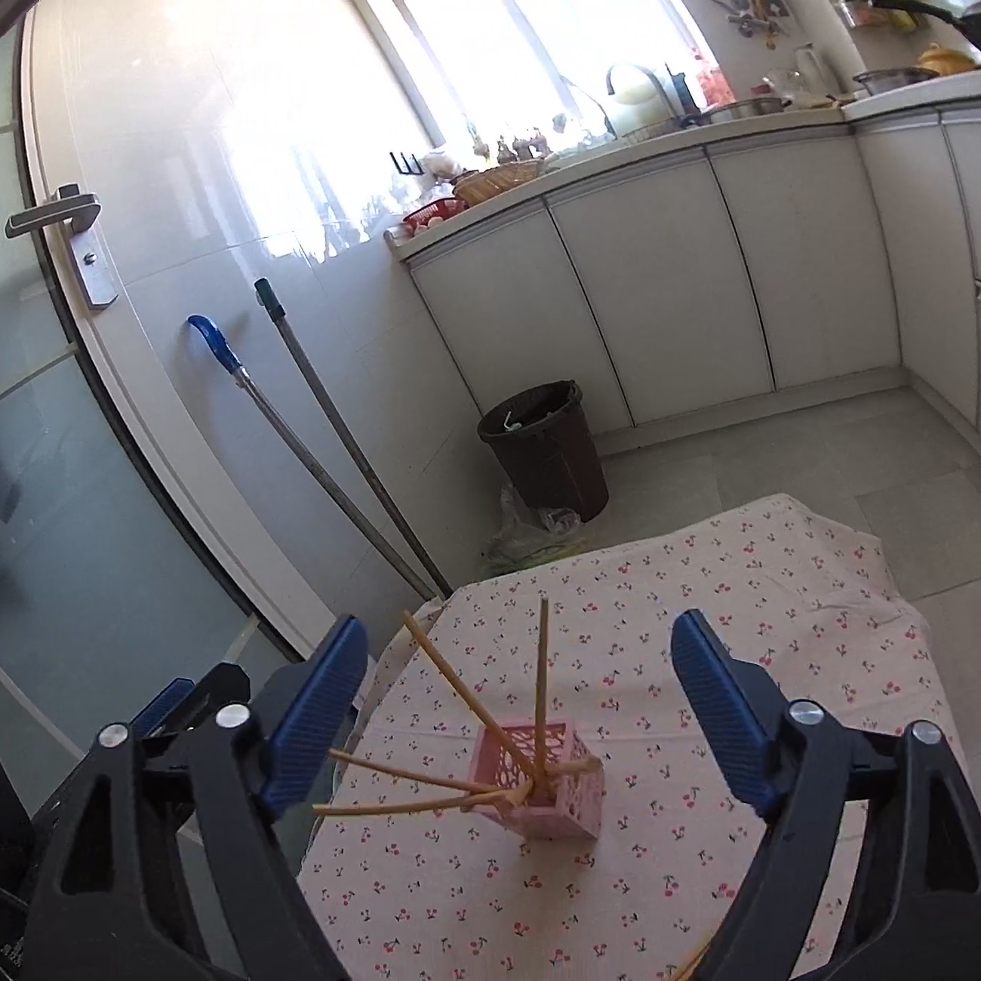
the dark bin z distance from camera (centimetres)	102.8
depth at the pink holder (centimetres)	27.1
